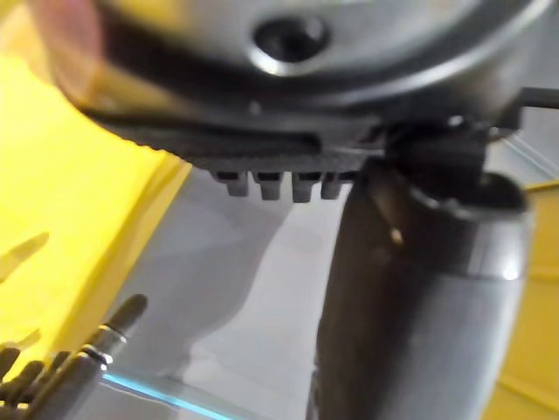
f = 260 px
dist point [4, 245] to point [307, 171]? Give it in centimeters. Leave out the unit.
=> 24.6
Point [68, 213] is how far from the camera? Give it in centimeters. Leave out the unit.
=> 25.3
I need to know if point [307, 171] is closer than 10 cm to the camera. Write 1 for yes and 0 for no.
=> 1
